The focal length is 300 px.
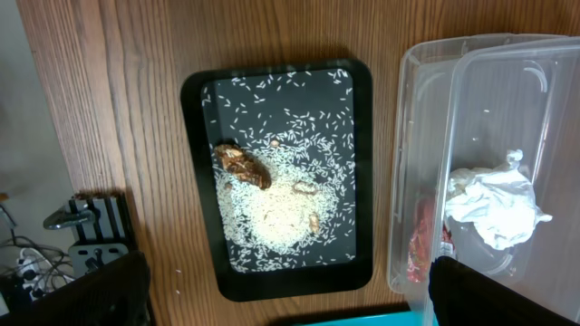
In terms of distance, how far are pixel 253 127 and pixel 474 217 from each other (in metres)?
0.267

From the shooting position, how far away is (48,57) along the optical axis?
29.7cm

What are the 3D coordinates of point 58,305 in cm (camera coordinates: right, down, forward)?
(-4.8, 2.9, 6.0)

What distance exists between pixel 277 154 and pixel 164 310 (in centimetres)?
27.5

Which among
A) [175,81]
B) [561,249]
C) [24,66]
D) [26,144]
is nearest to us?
[175,81]

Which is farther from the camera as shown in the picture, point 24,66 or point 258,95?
point 24,66

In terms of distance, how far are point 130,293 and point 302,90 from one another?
26.8cm

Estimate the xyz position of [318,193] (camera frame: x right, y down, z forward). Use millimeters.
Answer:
(33, 35, 356)

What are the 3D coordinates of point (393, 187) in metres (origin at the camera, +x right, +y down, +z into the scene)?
(0.126, 0.029, 0.362)

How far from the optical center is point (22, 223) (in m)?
1.088

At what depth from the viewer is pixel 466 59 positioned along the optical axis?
0.220 meters

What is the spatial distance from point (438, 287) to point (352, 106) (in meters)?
0.259

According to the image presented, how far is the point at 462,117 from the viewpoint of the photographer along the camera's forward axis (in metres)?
0.336

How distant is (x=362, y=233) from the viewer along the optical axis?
37.9 centimetres

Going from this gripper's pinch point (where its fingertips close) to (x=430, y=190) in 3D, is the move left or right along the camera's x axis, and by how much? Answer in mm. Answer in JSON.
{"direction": "right", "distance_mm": 146}

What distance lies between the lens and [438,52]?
0.313 m

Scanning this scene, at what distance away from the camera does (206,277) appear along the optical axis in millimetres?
391

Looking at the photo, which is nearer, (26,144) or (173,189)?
(173,189)

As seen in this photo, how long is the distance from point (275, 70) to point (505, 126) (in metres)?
0.274

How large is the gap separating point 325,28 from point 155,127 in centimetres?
21.2

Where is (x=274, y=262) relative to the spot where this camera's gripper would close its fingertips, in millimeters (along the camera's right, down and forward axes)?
(-21, 95, 290)

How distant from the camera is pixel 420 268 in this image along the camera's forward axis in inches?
14.16

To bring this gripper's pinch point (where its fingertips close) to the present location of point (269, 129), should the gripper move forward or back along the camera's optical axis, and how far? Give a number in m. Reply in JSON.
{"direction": "forward", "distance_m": 0.234}

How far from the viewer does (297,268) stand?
39.1cm

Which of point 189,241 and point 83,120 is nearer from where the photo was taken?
point 83,120

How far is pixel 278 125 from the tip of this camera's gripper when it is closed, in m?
0.246

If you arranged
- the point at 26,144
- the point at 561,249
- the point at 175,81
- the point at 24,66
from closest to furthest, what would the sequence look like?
the point at 175,81
the point at 561,249
the point at 24,66
the point at 26,144
